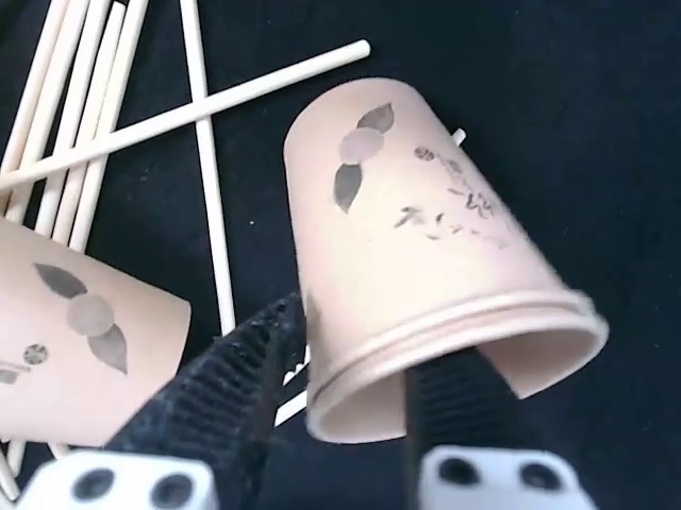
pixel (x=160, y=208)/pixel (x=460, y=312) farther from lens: Pixel (x=160, y=208)
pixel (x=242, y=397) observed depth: 98 mm
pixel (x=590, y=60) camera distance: 182 mm
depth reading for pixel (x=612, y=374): 208 mm
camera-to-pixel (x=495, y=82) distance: 182 mm
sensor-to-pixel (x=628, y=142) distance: 189 mm
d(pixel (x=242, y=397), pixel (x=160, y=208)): 109 mm
